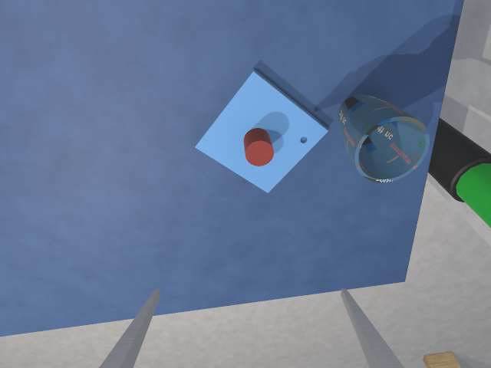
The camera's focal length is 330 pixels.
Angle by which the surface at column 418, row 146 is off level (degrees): 88
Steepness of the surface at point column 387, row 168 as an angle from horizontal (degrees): 87
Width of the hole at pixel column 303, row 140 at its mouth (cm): 1.1
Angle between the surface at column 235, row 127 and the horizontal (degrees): 0
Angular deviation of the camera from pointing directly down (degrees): 34
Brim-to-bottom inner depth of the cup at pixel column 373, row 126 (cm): 11.5
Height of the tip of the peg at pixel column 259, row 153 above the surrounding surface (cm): 4.1
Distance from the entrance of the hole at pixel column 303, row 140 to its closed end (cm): 0.9
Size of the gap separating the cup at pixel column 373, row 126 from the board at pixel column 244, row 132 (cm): 1.7
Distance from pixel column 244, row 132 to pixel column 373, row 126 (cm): 18.2
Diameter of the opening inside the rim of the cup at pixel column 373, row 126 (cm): 7.8
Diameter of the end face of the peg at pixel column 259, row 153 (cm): 4.0
